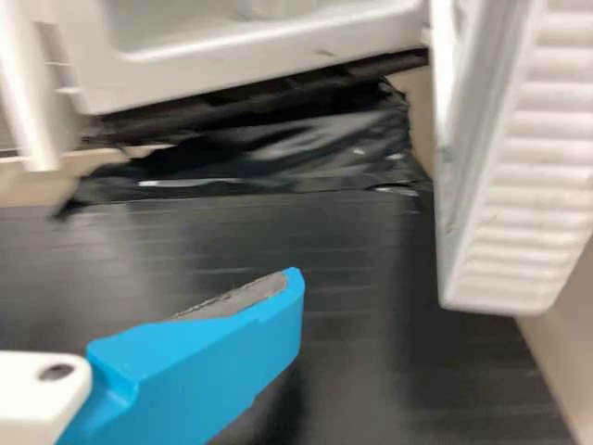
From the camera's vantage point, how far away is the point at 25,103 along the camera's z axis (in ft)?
0.99

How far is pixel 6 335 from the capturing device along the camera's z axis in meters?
0.22
